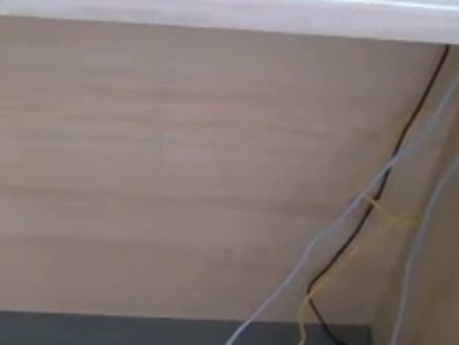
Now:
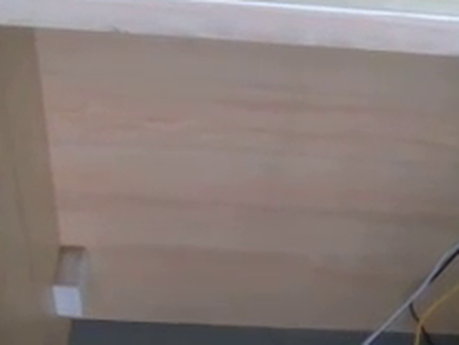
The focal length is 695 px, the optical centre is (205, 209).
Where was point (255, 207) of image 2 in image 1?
[135, 196]
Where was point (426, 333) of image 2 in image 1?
[324, 323]
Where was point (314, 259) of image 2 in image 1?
[204, 249]
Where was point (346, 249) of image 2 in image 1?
[233, 238]
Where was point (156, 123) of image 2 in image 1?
[22, 112]
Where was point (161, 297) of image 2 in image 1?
[59, 288]
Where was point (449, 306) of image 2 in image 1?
[346, 295]
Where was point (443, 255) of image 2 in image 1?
[330, 244]
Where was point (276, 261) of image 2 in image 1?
[167, 251]
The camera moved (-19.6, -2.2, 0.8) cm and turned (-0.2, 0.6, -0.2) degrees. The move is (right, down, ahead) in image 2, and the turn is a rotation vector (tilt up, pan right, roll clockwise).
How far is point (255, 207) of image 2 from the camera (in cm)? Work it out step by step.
In image 1: (135, 196)
Lens distortion: small
Without the rotation = (135, 196) rotated by (0.2, -0.6, 0.2) degrees = (128, 193)
Disparity in x = 128 - 255 = -127 px
Pixels from centre = 128 - 205 = -77 px
Depth = (focal length · move right - pixels from centre · move ahead) / disparity = (695 · (-19.6) - (-77) · 0.8) / (-127) = (-13622 - (-61.6)) / (-127) = -13560.4 / (-127) = 106.8 cm
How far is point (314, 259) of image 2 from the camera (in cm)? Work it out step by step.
In image 1: (204, 249)
Lens distortion: small
Without the rotation = (204, 249) rotated by (0.2, -0.6, 0.2) degrees = (197, 247)
Disparity in x = 197 - 314 = -117 px
Pixels from centre = 197 - 205 = -8 px
Depth = (focal length · move right - pixels from centre · move ahead) / disparity = (695 · (-19.6) - (-8) · 0.8) / (-117) = (-13622 - (-6.4)) / (-117) = -13615.6 / (-117) = 116.4 cm
